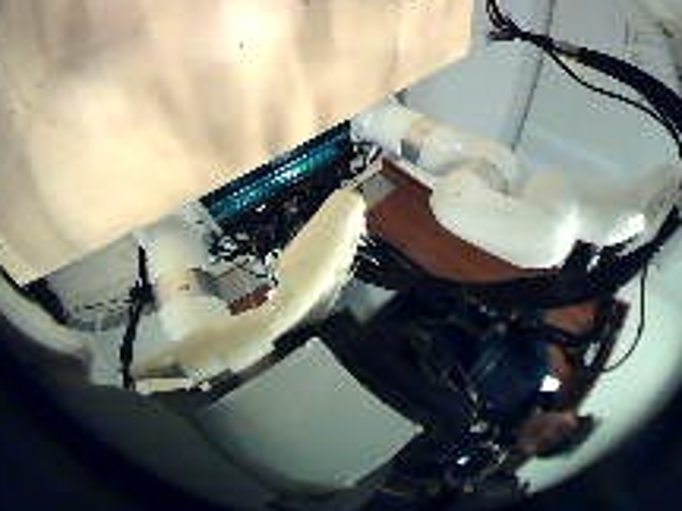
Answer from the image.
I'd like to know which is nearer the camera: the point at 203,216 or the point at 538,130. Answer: the point at 203,216
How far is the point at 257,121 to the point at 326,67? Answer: 12.9 cm
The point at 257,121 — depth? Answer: 28.0 cm
